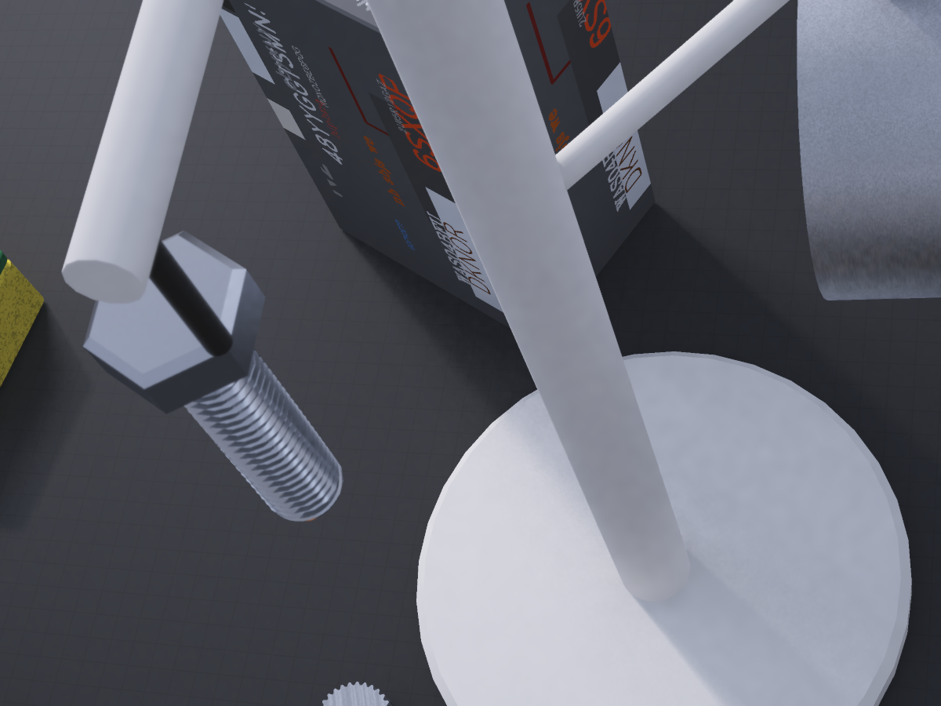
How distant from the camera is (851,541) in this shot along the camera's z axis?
504 mm

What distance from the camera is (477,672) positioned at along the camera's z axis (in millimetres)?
512

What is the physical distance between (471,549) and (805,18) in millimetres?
231

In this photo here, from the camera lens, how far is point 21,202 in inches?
25.89

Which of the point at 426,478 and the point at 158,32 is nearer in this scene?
the point at 158,32

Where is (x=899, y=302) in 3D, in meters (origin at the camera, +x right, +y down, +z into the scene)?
(0.139, -0.016, 0.552)

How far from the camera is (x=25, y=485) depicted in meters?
0.597

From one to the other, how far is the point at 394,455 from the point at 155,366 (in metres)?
0.372

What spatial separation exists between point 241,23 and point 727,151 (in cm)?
18.3

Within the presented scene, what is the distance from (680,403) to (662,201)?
86 mm

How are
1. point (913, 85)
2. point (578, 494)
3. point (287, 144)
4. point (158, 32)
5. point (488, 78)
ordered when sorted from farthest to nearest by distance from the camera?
point (287, 144) → point (578, 494) → point (913, 85) → point (488, 78) → point (158, 32)

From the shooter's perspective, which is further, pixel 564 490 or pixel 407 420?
pixel 407 420

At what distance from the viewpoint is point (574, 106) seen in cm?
51.3

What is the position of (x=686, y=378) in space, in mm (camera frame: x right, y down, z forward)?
(69, 8, 542)

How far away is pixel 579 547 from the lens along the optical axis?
20.60 inches

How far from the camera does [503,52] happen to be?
289mm

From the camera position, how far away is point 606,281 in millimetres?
581
